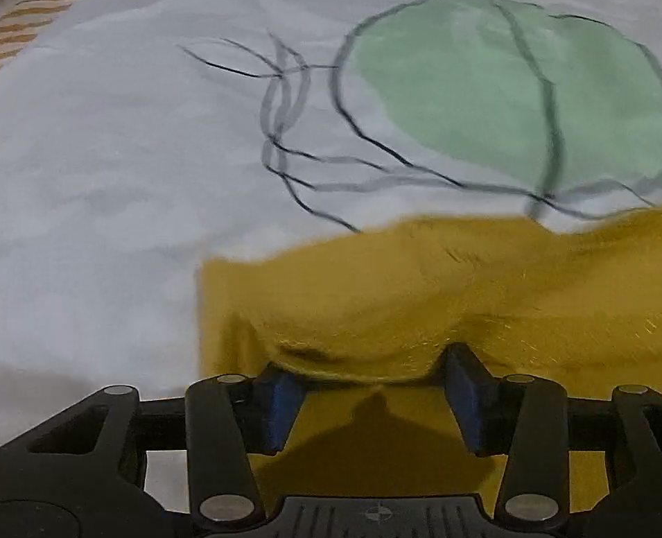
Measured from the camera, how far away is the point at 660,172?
0.232 metres

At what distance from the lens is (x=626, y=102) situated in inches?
10.82

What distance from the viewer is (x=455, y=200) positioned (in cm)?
22.7

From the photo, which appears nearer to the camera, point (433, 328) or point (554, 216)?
point (433, 328)

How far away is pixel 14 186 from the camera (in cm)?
23.5

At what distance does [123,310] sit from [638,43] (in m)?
0.397

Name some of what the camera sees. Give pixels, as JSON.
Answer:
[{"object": "mustard-yellow knit garment", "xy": [558, 301]}]

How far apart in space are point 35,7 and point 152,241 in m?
0.381

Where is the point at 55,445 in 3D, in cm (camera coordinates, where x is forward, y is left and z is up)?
(7.9, 5.0, -3.2)

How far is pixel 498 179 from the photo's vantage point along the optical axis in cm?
23.4

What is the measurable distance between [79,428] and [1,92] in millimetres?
325

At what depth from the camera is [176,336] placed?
179 millimetres

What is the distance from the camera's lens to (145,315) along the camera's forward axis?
18.4 cm

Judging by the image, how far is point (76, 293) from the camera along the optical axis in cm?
19.0

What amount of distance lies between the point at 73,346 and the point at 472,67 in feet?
0.897

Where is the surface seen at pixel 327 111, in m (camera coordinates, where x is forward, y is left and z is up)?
(0.283, 0.003, 0.089)

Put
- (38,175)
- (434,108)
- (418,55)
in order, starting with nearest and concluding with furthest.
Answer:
(38,175) < (434,108) < (418,55)

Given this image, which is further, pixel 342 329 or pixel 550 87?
pixel 550 87
